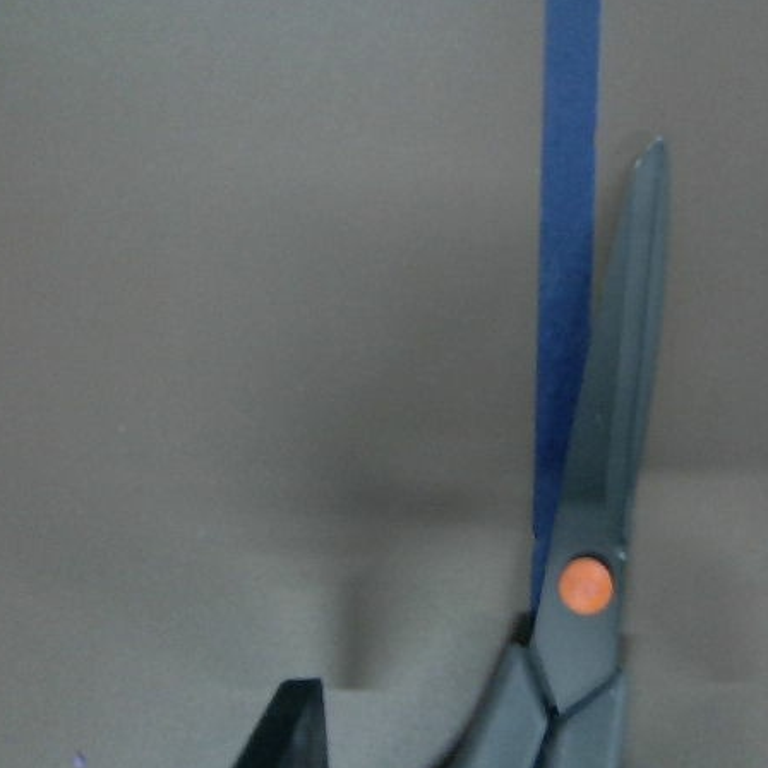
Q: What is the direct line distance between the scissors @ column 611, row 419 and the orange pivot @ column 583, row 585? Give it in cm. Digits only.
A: 3.1
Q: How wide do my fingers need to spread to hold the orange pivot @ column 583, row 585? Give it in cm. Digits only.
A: 1.0
